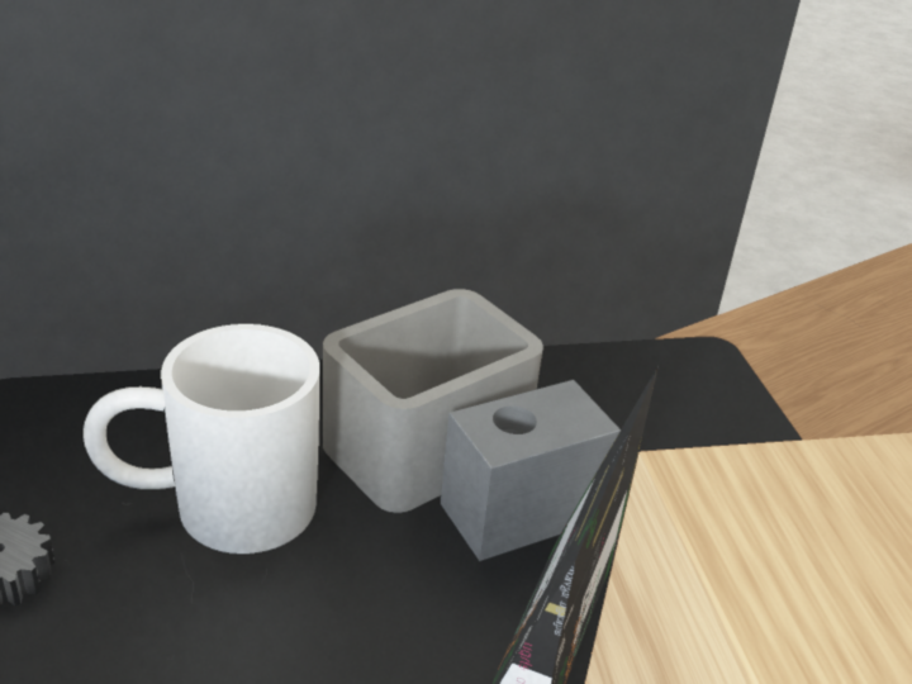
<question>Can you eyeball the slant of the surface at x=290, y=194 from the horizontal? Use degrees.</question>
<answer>90</answer>
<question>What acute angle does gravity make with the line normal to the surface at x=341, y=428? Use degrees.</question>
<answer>90</answer>
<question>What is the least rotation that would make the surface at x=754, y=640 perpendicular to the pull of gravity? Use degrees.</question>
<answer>0</answer>
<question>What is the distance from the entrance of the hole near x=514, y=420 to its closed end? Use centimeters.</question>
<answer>1.5</answer>
